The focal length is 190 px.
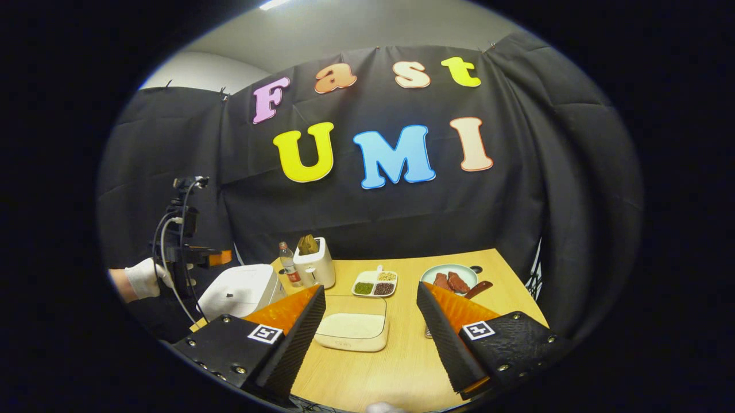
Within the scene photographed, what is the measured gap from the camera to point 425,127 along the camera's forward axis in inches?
29.14

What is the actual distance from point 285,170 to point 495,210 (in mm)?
1071

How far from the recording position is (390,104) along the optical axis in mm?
735

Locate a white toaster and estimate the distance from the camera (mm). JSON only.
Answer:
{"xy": [313, 264], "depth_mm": 582}

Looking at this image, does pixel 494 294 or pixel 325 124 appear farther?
pixel 325 124

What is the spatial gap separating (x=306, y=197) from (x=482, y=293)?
874 millimetres

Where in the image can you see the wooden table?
(402, 361)

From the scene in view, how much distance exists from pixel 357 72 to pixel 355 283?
1129 millimetres

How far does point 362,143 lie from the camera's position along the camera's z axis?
2.598 feet

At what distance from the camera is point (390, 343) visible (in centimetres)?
34.5

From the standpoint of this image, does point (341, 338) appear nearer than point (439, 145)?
Yes

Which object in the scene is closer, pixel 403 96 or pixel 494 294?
pixel 494 294

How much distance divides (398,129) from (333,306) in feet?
2.764

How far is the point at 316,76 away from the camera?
2.397 ft

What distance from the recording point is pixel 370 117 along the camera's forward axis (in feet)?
2.495

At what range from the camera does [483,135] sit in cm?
69.7

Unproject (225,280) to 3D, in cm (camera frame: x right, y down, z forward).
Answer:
(-48.1, 26.8, 43.5)

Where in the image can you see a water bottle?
(290, 266)

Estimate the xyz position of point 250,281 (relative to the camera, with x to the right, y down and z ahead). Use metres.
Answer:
(-0.357, 0.244, 0.432)

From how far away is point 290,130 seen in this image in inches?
31.73

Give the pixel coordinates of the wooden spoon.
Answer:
(476, 288)

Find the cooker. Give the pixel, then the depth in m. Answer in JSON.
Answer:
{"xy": [242, 290], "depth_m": 0.388}
